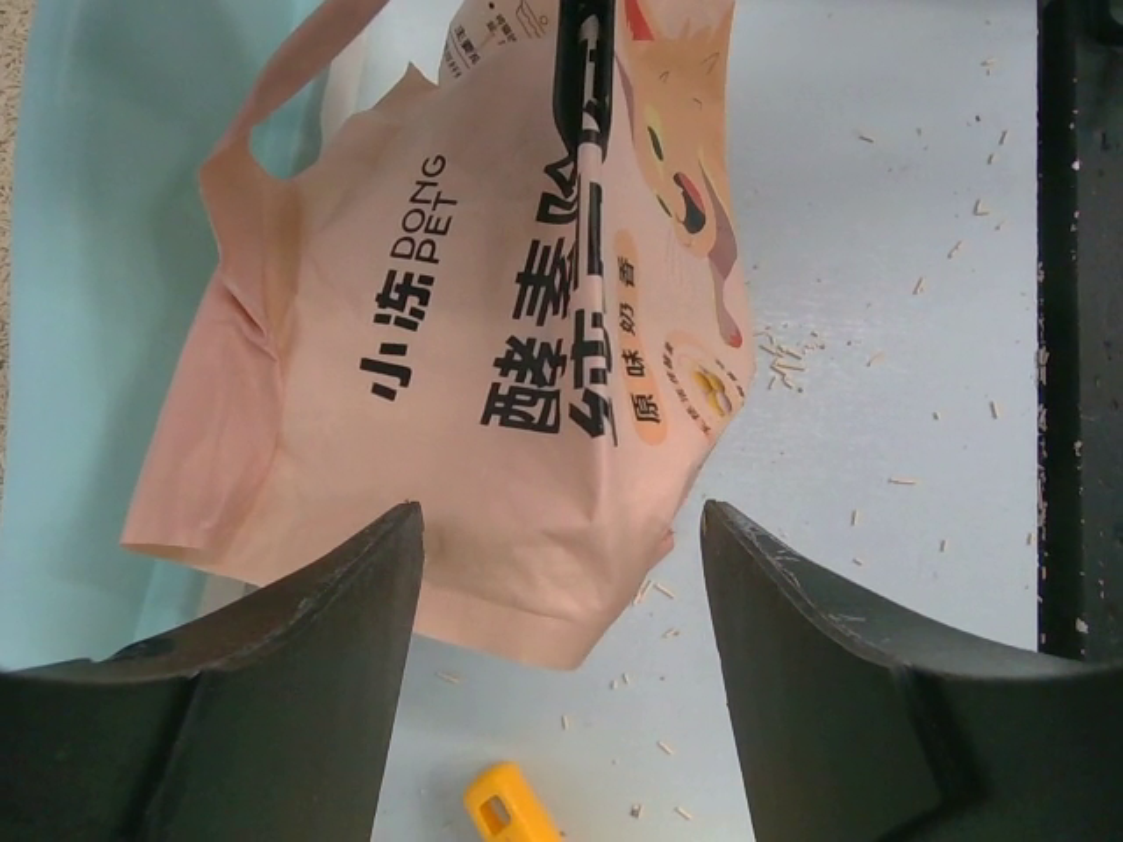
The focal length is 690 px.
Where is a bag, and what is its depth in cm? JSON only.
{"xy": [481, 320], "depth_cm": 17.5}
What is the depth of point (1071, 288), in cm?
31.8
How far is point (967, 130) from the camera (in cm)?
33.2
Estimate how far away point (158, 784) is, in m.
0.058
